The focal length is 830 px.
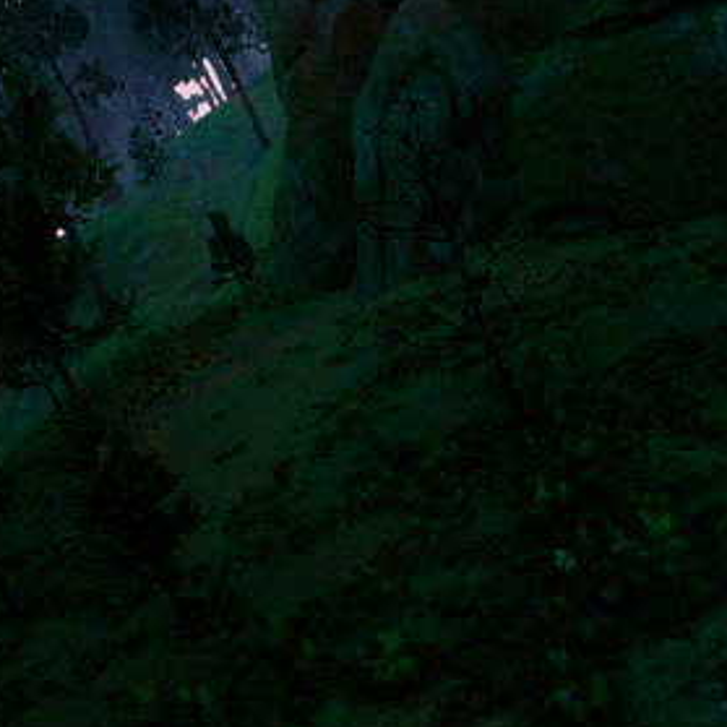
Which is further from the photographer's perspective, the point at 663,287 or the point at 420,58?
the point at 420,58

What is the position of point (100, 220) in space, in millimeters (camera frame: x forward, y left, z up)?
(66603, 21527, 11553)

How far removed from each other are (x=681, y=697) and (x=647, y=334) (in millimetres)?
9251

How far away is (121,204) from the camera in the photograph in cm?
6787

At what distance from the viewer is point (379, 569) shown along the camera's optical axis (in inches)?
448

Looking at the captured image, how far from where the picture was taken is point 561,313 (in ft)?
55.7

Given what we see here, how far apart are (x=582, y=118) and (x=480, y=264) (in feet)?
13.3

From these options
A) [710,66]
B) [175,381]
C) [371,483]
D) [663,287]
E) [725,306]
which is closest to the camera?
[371,483]

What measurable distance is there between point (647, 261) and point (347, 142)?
16409mm

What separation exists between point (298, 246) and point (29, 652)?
71.2 feet

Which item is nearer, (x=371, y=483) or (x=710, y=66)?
(x=371, y=483)

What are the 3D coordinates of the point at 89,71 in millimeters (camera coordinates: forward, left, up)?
(71067, 23539, 24561)

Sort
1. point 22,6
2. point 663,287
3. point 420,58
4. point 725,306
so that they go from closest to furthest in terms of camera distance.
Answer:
point 725,306, point 663,287, point 420,58, point 22,6

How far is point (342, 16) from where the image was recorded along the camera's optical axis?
33.2 meters

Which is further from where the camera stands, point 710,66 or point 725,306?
point 710,66

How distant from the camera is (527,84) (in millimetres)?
22941

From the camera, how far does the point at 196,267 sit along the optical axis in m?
47.6

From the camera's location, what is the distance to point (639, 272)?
17.3 m

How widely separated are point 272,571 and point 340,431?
522 cm

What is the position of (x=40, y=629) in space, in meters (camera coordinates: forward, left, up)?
(15.13, 6.37, -5.24)

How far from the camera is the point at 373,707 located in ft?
26.2

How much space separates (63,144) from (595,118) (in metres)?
30.6

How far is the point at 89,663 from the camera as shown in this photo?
12.2 metres
